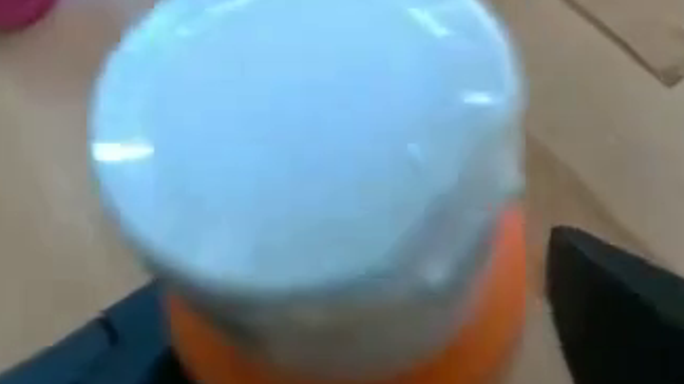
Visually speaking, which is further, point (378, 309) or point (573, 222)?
point (573, 222)

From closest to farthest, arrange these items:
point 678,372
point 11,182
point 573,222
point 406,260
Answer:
point 406,260 → point 678,372 → point 573,222 → point 11,182

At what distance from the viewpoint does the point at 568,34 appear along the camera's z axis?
0.541 feet

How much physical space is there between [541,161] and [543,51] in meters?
0.03

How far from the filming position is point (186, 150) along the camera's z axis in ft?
0.13

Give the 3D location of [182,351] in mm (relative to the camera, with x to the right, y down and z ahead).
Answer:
(-16, 15, 68)

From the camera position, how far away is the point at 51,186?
0.16 m

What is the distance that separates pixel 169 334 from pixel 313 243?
0.127ft

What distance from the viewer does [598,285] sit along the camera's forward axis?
92 mm

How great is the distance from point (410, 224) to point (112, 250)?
0.12 metres

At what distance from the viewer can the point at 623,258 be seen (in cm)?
9.4

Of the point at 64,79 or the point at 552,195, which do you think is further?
the point at 64,79

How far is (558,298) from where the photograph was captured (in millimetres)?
108

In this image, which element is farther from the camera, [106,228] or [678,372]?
[106,228]

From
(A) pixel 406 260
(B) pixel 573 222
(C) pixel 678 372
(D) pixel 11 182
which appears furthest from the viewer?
(D) pixel 11 182

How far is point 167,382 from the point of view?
0.07m

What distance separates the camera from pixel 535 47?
0.537ft

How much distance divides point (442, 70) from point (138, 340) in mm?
45

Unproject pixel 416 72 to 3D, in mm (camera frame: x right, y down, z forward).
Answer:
(5, -7, 41)

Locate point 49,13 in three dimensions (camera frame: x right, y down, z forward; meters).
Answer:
(-0.082, -0.050, 0.191)

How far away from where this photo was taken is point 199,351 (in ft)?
0.21
